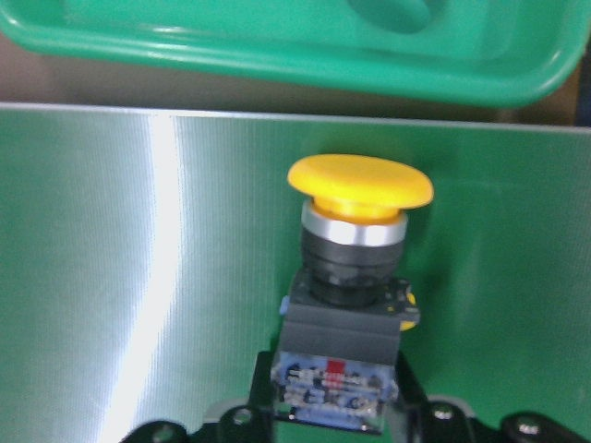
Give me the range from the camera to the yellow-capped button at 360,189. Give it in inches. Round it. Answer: 5
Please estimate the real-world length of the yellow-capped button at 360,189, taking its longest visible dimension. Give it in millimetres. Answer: 42
